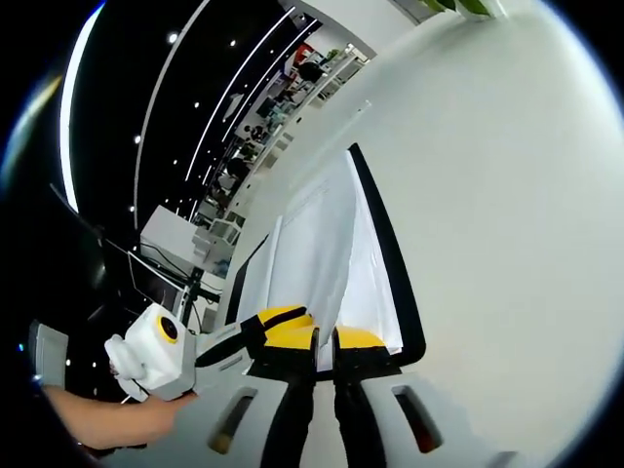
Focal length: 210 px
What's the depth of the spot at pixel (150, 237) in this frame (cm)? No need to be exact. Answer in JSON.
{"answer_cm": 331}
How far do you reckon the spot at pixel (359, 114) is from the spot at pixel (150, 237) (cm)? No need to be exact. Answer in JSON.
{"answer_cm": 474}
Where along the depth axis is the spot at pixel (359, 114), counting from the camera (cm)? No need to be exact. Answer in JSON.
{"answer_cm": 38}
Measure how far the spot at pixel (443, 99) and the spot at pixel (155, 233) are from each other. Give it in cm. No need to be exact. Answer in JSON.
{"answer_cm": 494}
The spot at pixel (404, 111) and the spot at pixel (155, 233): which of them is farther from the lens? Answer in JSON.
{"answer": "spot at pixel (155, 233)"}
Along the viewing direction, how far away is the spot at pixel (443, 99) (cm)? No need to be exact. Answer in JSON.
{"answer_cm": 18}
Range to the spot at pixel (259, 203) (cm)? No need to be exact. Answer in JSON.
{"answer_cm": 81}
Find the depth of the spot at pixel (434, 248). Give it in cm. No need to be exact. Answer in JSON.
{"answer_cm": 13}
